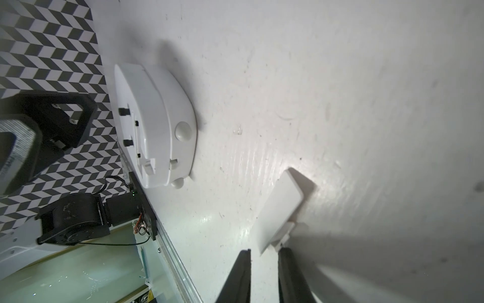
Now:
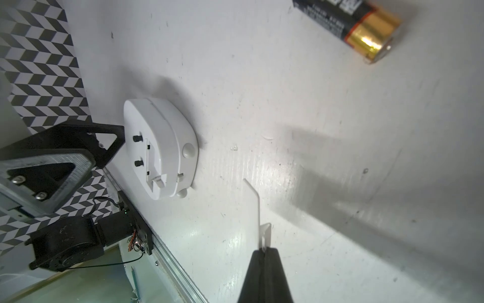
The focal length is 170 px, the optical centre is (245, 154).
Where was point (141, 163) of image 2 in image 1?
[131, 143]
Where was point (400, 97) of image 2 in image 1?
out of view
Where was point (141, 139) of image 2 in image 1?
[128, 112]
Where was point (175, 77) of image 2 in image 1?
[174, 38]
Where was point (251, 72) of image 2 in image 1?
[268, 11]
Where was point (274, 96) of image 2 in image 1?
[301, 47]
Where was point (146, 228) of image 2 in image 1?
[150, 213]
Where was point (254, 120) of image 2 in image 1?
[267, 89]
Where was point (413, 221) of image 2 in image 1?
out of view
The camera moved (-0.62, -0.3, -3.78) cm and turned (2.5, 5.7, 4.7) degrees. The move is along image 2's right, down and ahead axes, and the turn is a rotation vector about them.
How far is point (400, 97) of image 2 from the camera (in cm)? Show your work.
In image 1: out of view, so can't triangulate
Estimated depth ≈ 7.0 cm
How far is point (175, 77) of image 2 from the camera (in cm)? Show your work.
In image 1: (174, 38)
Lens distortion: small, but non-square pixels can throw off triangulation
Estimated depth ≈ 17.0 cm
